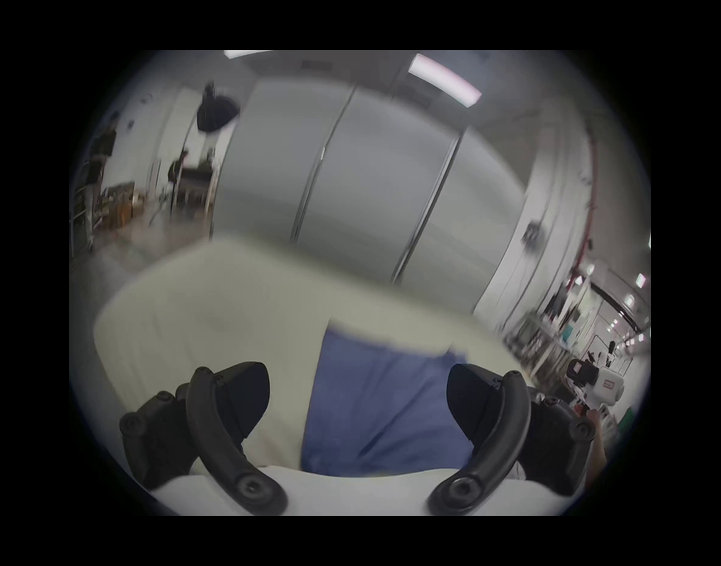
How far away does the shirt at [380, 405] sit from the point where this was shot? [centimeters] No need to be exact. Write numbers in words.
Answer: thirty-six centimetres
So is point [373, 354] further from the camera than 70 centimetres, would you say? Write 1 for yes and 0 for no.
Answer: 0
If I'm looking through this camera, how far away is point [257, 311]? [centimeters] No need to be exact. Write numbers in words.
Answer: forty-five centimetres
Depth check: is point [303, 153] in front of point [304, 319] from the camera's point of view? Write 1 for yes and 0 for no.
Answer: 0
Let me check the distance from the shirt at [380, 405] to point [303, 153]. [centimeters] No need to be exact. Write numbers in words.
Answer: one hundred sixty-four centimetres
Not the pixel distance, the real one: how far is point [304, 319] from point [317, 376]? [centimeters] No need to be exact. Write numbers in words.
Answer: twenty centimetres
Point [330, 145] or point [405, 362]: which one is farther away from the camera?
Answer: point [330, 145]
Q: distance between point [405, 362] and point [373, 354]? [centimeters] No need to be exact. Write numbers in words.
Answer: twelve centimetres
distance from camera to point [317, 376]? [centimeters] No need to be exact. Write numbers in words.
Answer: thirty-seven centimetres
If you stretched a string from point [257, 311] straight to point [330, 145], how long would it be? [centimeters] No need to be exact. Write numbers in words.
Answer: one hundred thirty-seven centimetres
